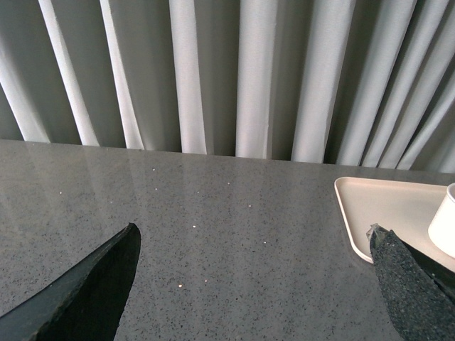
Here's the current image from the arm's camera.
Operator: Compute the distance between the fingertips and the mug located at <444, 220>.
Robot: 41.9 centimeters.
